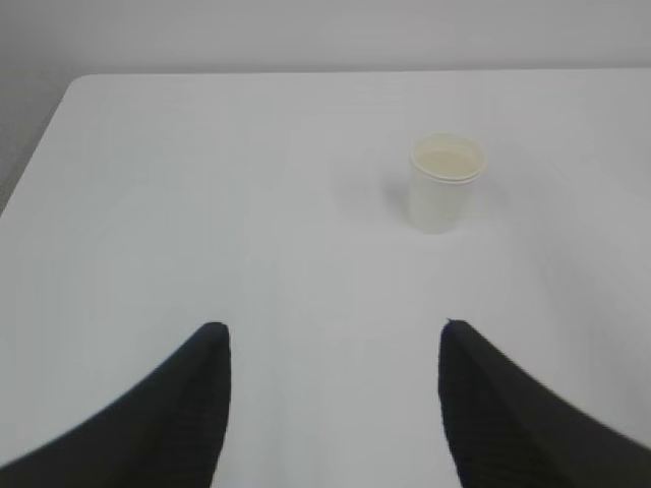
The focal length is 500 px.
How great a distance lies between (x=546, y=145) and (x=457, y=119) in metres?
0.11

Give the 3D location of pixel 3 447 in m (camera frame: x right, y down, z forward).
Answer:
(-0.229, 0.157, 0.358)

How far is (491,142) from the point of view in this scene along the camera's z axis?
0.62 m

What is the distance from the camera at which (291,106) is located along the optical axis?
66.6 centimetres

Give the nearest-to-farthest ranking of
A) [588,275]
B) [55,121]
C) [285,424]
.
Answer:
[285,424] → [588,275] → [55,121]

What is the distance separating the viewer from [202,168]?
0.57 meters

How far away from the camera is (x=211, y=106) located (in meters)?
0.66

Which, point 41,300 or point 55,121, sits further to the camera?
point 55,121

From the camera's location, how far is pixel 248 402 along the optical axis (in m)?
0.38

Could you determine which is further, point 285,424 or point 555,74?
point 555,74

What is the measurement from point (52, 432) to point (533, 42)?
0.74 metres

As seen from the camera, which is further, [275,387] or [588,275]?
[588,275]

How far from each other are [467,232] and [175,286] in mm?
292

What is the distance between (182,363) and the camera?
0.326ft

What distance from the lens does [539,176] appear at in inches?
22.63

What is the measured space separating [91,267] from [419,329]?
308 mm

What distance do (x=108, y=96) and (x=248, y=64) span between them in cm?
19.6

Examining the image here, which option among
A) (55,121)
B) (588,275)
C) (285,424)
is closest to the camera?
(285,424)

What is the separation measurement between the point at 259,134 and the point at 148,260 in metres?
0.22

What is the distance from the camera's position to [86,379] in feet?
1.30

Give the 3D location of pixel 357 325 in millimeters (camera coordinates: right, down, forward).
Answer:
(28, 85, 433)

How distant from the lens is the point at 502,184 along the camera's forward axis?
0.56 meters

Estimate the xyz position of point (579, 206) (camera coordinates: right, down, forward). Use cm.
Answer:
(27.2, -2.2, 54.0)
